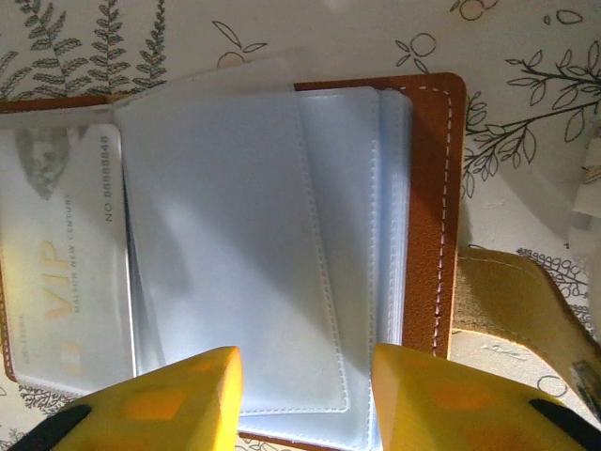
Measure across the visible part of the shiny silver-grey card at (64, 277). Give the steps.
True span ≈ 8.9 cm
Opposite edges: (55, 128), (72, 394)
Apparent span = √((72 - 55)² + (394 - 128)²) = 267 px
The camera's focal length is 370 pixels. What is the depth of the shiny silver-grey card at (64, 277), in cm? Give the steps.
Depth = focal length × true span / apparent span = 370 × 8.9 / 267 = 12.3 cm
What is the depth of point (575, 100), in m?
0.08
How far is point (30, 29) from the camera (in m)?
0.12
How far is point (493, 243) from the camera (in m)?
0.09
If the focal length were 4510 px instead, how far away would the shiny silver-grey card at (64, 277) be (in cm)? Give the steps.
Depth = focal length × true span / apparent span = 4510 × 8.9 / 267 = 150.3 cm
